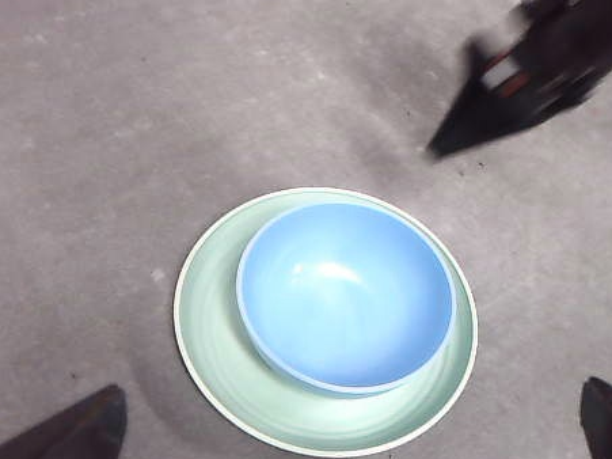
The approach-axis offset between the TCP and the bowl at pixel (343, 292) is 29.1 centimeters.
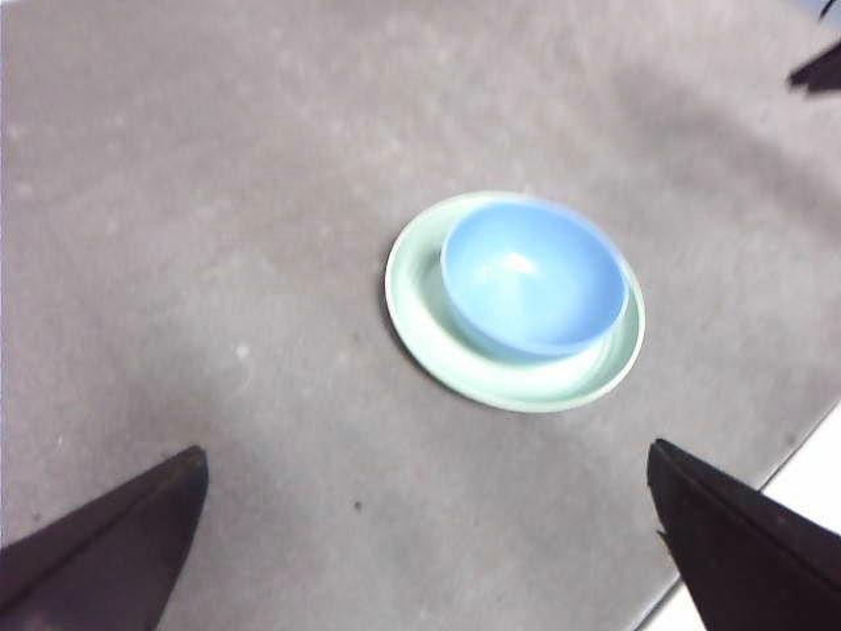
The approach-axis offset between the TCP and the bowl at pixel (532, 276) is 36.6 centimeters.
